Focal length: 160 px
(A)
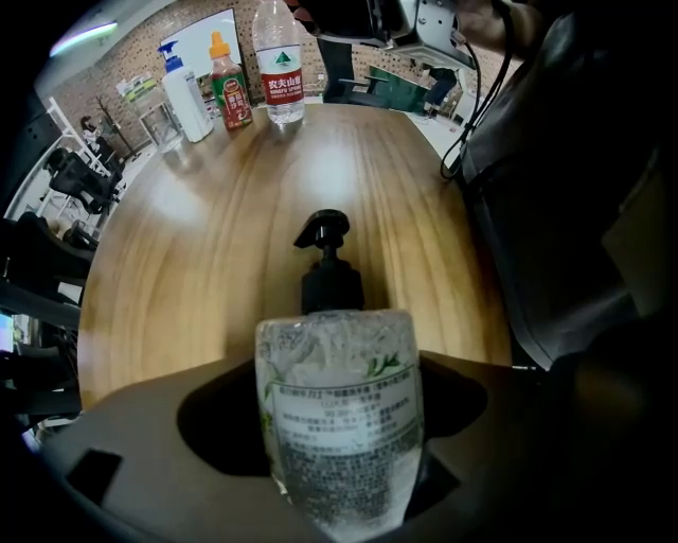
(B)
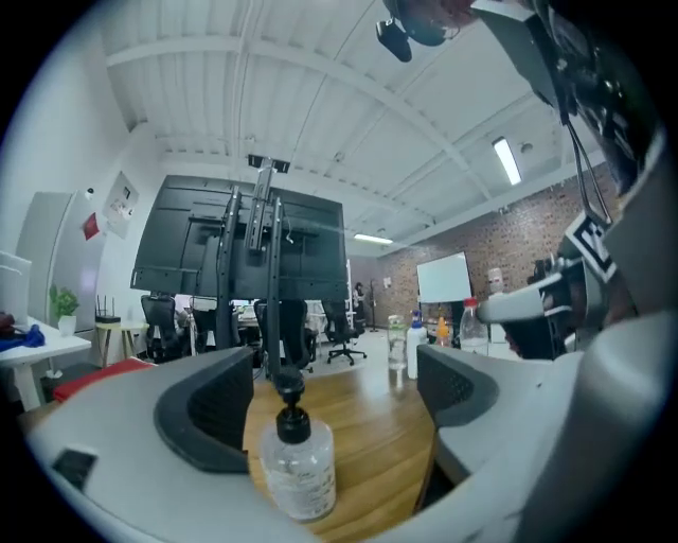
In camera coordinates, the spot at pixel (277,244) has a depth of 77 cm.
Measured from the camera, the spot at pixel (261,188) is 84 cm away.
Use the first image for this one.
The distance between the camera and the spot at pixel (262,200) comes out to 16 cm.
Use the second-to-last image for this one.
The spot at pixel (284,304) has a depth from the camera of 12 cm.
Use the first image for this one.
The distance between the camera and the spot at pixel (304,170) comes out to 18 cm.
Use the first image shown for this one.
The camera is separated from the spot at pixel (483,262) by 16 cm.
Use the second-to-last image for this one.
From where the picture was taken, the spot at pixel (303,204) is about 16 cm away.
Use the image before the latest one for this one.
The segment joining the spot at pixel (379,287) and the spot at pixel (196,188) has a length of 26 cm.
